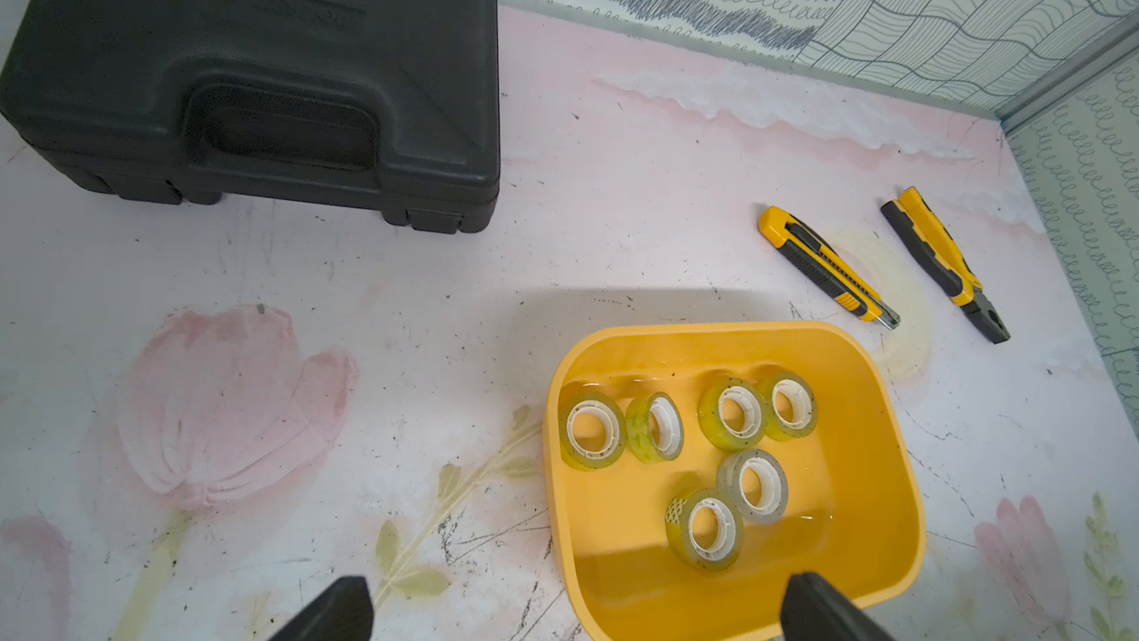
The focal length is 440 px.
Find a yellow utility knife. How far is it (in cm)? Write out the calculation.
Location: (792, 237)
Endpoints: (765, 212), (892, 329)
Size in the image = √((892 − 765)² + (329 − 212)²) = 173 px
True size ≈ 15.8 cm
Distance = focal length × true size / size in the image = 440 × 15.8 / 173 = 40.2 cm
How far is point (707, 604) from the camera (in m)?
0.274
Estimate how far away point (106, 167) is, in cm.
22.7
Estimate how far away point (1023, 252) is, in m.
0.523
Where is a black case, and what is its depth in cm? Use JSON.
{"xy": [195, 84], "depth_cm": 22.8}
